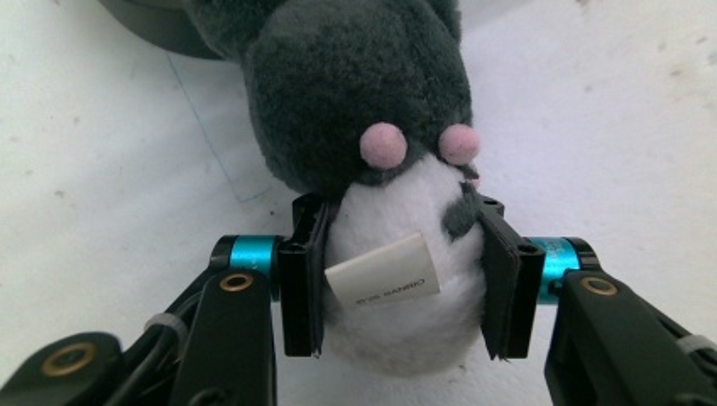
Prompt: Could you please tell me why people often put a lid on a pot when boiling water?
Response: A lid keeps the heat in, so the water boils sooner.

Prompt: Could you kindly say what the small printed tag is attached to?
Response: The white part of the plush

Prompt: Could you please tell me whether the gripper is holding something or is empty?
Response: The gripper is closed around a soft plush toy.

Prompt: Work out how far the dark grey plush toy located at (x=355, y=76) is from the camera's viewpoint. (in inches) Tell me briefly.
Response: Somewhere near 2.6 in.

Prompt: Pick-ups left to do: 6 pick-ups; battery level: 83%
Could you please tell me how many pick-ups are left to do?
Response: 6 pick-ups

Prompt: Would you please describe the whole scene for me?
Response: A black two-jawed gripper with bright blue parts is holding a dark grey and white plush with pink round details. It is above a whitish surface with small specks and a thin blue line. Part of a dark, rounded object shows at the top left.

